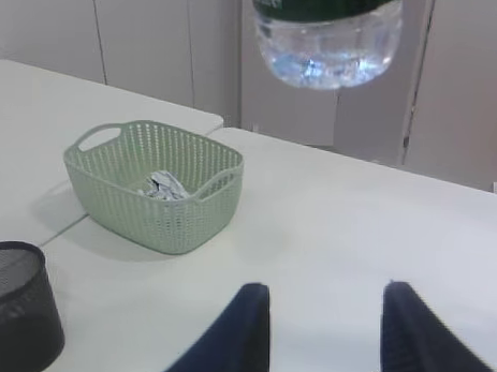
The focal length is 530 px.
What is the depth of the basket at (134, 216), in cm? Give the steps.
Real size ~ 22.2 cm
Edge pixels: (66, 152), (233, 213)
Size in pixels = sqrt((233 - 66)**2 + (213 - 152)**2) = 178 px
Distance = focal length * real size / size in pixels = 530 * 22.2 / 178 = 66.1 cm
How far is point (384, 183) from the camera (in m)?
0.825
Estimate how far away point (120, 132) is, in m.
0.745
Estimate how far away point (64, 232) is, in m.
0.678
